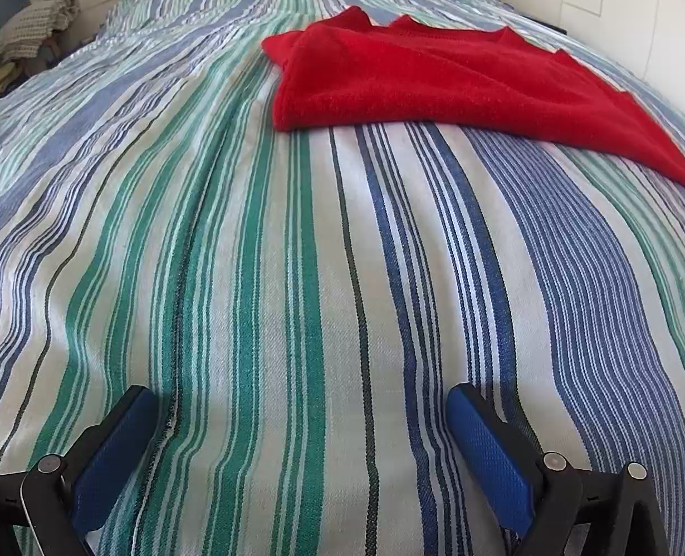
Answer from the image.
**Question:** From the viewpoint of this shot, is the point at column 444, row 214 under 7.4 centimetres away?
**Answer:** no

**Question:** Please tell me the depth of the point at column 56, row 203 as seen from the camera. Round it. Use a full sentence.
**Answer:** The distance between the lens and the point at column 56, row 203 is 14 centimetres.

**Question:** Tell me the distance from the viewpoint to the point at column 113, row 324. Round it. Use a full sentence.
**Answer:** Relative to the camera, the point at column 113, row 324 sits at a depth of 10 centimetres.

